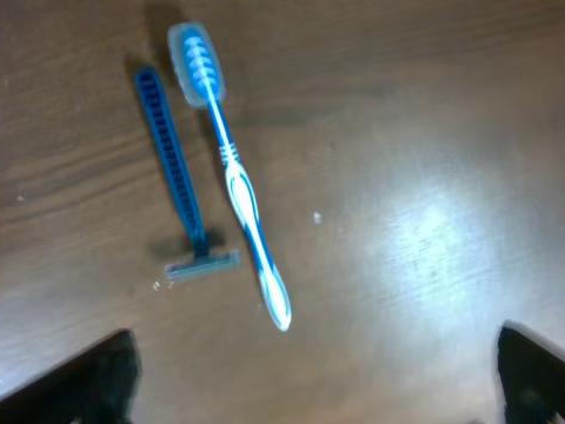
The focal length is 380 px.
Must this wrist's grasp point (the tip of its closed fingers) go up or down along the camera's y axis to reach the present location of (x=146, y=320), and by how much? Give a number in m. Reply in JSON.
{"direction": "down", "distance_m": 0.036}

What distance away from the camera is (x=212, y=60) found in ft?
0.60

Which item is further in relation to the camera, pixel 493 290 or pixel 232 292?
pixel 493 290

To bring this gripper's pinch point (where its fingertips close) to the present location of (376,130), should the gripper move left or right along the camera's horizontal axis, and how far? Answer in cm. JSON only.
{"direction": "right", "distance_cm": 5.1}

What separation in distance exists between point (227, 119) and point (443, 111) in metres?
0.13

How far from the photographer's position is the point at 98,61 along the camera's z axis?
0.19 meters

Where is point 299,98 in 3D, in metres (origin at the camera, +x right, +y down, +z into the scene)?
(0.010, -0.063, 0.211)

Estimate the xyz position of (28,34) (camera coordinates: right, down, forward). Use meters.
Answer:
(-0.120, -0.084, 0.185)

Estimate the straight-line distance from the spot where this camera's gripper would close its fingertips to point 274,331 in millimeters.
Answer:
180

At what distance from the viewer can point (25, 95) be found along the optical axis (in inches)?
7.66

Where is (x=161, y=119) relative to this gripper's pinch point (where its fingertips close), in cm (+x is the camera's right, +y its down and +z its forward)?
(-6.6, -8.2, 10.3)

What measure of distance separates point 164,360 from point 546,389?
24.5cm

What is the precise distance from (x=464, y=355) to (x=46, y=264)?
30.7 cm

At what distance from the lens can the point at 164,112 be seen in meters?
0.20

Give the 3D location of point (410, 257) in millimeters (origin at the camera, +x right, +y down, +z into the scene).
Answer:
(88, 31, 259)

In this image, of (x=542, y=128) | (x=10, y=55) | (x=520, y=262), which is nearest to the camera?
(x=10, y=55)

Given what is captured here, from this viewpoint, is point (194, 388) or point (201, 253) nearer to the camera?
point (201, 253)

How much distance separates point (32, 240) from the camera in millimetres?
222

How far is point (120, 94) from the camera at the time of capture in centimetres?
20.0

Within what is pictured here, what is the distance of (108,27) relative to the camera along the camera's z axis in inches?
7.40

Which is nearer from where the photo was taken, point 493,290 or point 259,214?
point 259,214

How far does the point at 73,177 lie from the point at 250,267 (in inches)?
4.44

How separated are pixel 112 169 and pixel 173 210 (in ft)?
0.13

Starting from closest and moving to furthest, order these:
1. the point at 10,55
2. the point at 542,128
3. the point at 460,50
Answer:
1. the point at 10,55
2. the point at 460,50
3. the point at 542,128

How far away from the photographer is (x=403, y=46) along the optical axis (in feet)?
0.68

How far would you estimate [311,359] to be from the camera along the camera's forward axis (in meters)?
0.28
